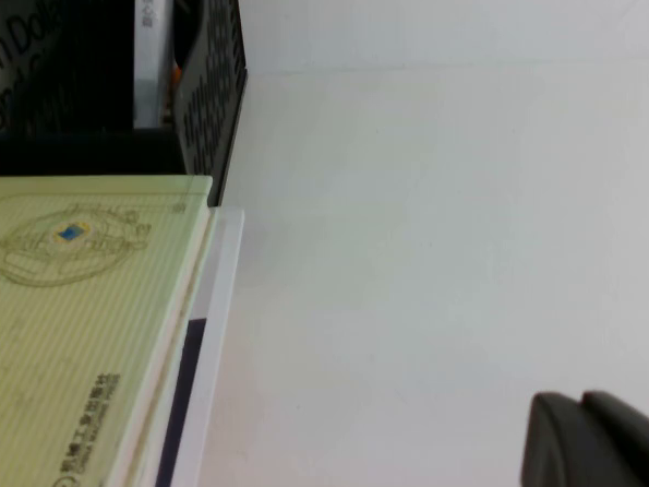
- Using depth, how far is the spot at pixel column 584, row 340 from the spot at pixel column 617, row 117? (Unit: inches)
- 8.9 in.
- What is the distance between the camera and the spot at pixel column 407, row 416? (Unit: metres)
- 0.298 m.
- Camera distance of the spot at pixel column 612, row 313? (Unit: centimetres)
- 34.0 cm.
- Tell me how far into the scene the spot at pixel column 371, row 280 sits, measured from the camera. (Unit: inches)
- 14.5 in.
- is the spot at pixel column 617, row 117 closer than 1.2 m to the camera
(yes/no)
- Yes.
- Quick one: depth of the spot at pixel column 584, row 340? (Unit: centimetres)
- 32.8 cm.
